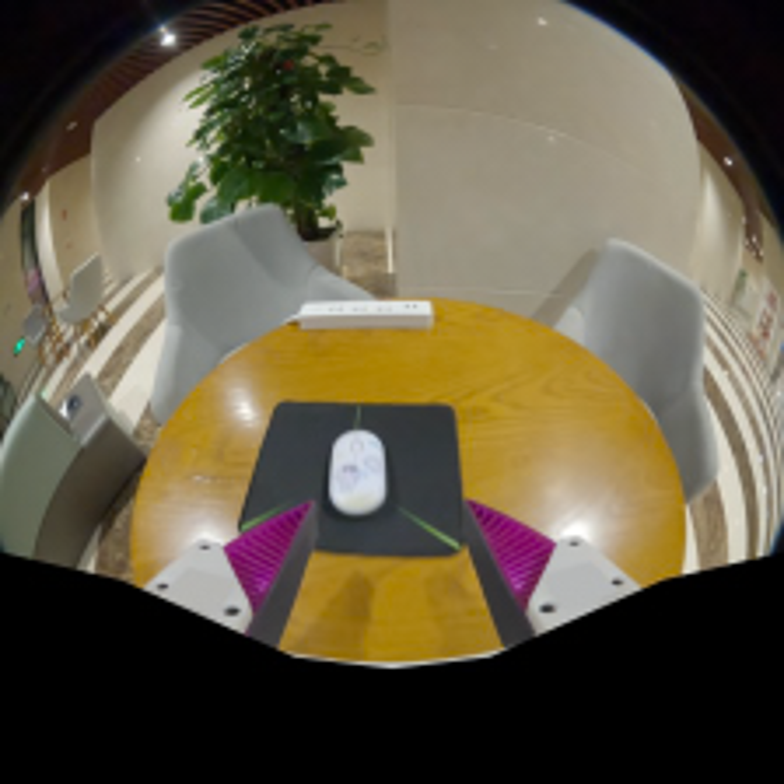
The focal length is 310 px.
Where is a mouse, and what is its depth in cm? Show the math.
Pixel: (358, 470)
Opposite edges: (330, 474), (383, 474)
Span in the image = 383 − 330 = 53 px
Physical span ≈ 5.6 cm
Distance = focal length × physical span / span in the image = 310 × 5.6 / 53 = 32.8 cm
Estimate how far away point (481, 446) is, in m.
0.37
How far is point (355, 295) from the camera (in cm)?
87.4
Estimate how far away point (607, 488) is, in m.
0.31
